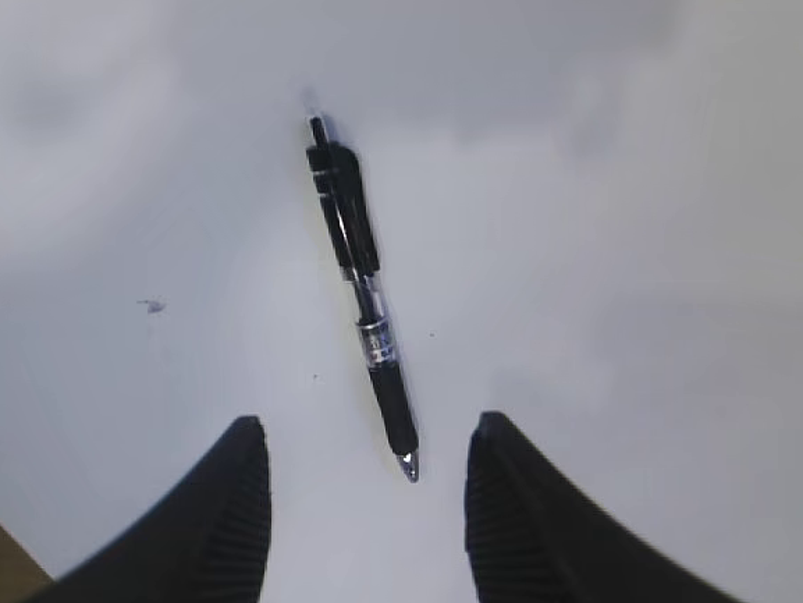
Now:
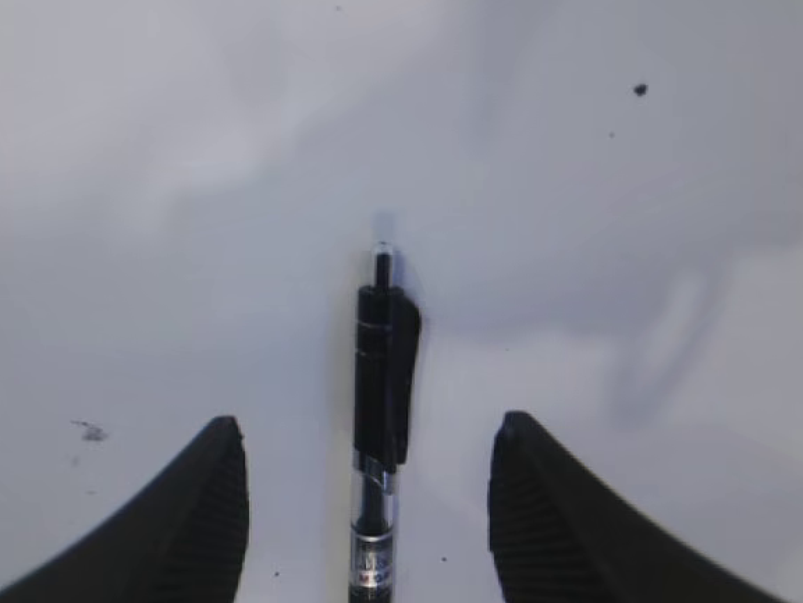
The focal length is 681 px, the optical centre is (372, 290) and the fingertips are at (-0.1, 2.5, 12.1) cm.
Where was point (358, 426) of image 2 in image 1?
[337, 250]
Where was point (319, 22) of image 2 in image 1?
out of view
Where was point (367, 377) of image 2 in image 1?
[331, 212]
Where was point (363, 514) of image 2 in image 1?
[361, 310]
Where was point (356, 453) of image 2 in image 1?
[342, 269]
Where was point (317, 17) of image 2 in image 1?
out of view
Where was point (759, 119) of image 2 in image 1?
out of view
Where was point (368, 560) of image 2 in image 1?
[373, 342]
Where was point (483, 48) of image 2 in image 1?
out of view
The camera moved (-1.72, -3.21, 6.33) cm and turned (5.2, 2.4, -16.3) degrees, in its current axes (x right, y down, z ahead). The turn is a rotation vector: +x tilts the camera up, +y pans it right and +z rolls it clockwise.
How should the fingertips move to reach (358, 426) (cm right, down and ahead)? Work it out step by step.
Same point in image 1: (337, 250)
Lens distortion: small
Corrected for the turn = (337, 250) rotated by (-5.2, -2.4, 16.3) degrees = (313, 299)
Disparity in y = 299 − 426 = -127 px
Pixels from centre = 299 − 290 = 9 px
Depth = (focal length × move down − pixels from centre × move ahead) / disparity = (681 × (-3.21) − 9 × 6.33) / (-127) = (-2186.01 − 56.97) / (-127) = -2242.98 / (-127) = 17.7 cm
Right of the camera = (x − centre x) × depth / focal length = (358 − 372) × 17.7 / 681 = -0.4 cm
Down from the camera = (y − centre y) × depth / focal length = (426 − 290) × 17.7 / 681 = 3.5 cm
From the fingertips = (right, down, depth) − fingertips = (-0.4, 3.5, 17.7) − (-0.1, 2.5, 12.1) = (-0.3, 1.0, 5.6) cm
Between the fingers? no
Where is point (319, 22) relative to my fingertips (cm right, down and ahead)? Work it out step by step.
Same point in image 1: out of view, so can't triangulate
Estimated depth ≈ 15.5 cm
Right of the camera = (x − centre x) × depth / focal length = (319 − 372) × 15.5 / 681 = -1.2 cm
Down from the camera = (y − centre y) × depth / focal length = (22 − 290) × 15.5 / 681 = -6.1 cm
From the fingertips = (right, down, depth) − fingertips = (-1.2, -6.1, 15.5) − (-0.1, 2.5, 12.1) = (-1.1, -8.6, 3.4) cm
Between the fingers? no
